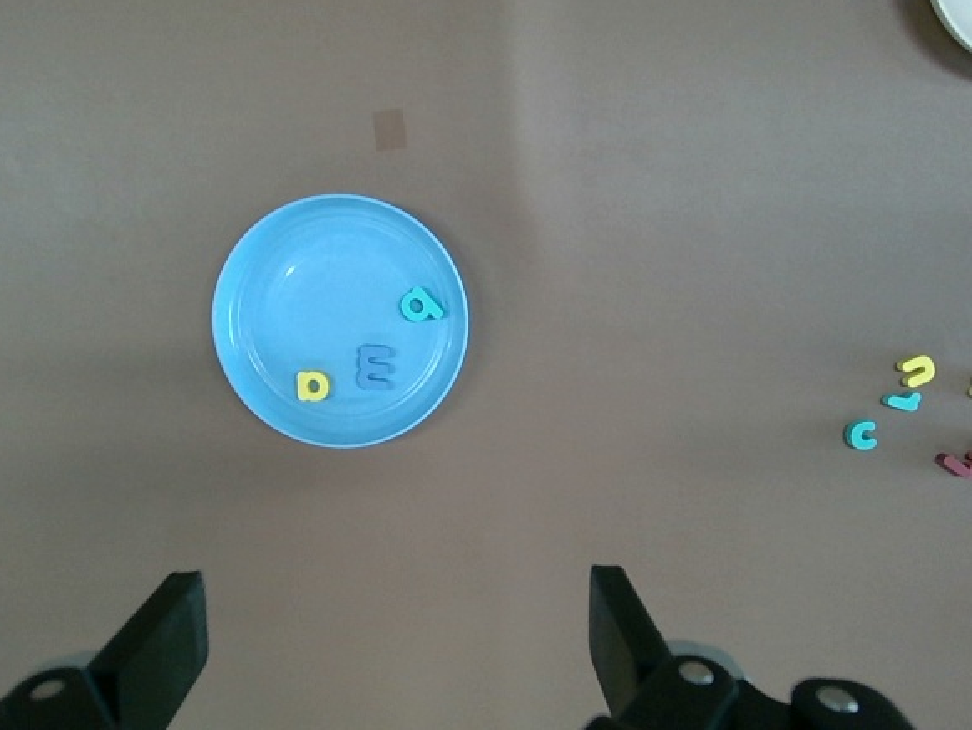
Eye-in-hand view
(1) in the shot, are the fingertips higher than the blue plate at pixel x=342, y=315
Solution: No.
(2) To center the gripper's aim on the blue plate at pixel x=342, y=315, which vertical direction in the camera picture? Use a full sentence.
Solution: In the camera picture, the vertical way to aim at the blue plate is up.
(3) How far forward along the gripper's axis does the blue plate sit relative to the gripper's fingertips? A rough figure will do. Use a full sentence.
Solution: The along-axis distance from the fingertips to the blue plate works out to 36 centimetres.
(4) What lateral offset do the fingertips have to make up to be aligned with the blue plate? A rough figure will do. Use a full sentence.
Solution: In the left-right direction, the blue plate is displaced from the claw by 7 centimetres left.
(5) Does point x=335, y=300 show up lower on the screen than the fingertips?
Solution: No.
